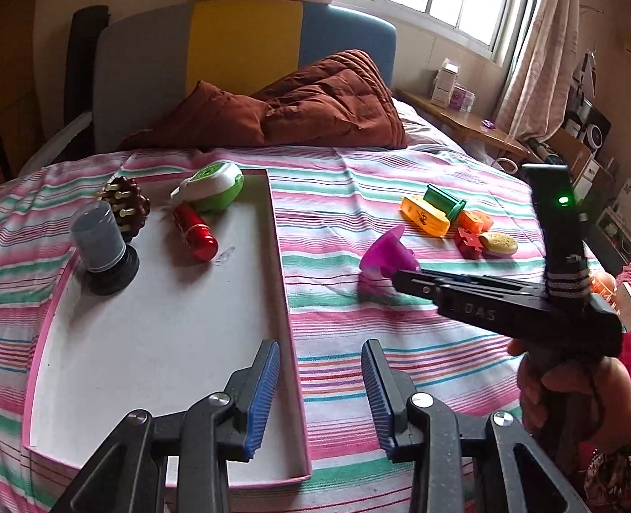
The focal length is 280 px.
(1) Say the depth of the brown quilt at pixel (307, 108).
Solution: 43.0 centimeters.
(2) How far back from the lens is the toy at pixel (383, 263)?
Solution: 24.1 centimeters.
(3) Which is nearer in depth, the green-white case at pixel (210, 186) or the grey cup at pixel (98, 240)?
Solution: The grey cup.
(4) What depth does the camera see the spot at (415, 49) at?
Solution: 105.6 centimeters.
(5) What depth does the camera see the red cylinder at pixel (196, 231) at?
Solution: 22.6 centimeters.
